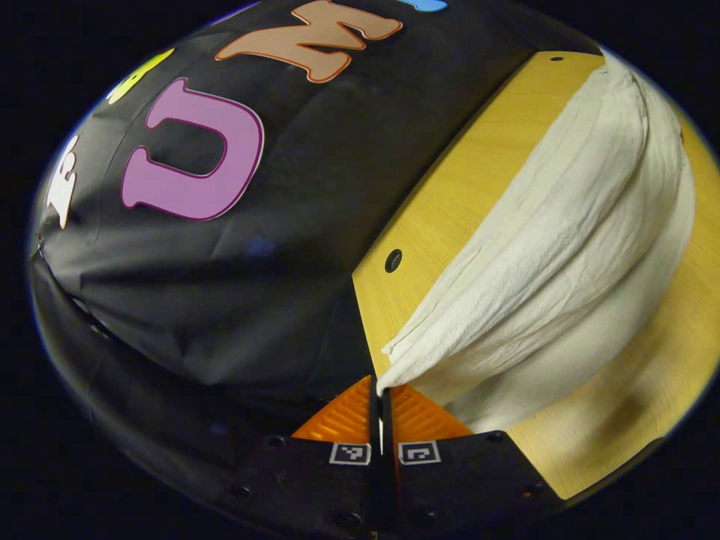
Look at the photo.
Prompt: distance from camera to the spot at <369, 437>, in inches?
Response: 2.7 in

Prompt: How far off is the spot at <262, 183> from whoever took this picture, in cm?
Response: 43.9 cm

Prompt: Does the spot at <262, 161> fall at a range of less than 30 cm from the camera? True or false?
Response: false

